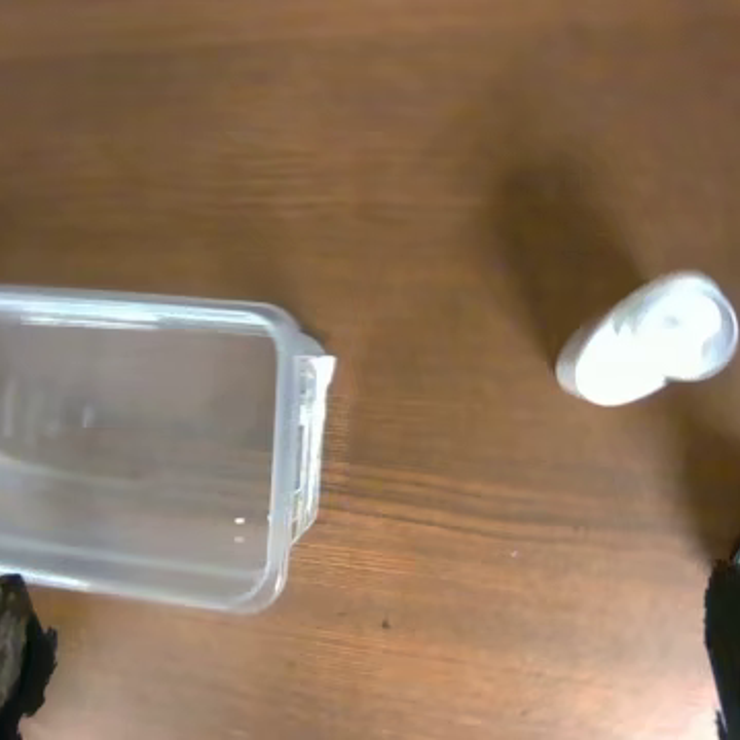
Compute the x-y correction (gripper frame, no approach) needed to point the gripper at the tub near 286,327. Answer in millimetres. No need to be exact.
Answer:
25 millimetres left, then 31 millimetres down.
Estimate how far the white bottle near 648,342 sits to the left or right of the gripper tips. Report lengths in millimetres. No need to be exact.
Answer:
105 millimetres right.
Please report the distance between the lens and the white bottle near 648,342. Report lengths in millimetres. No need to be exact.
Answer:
230 millimetres.
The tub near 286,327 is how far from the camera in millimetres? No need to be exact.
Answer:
283 millimetres.
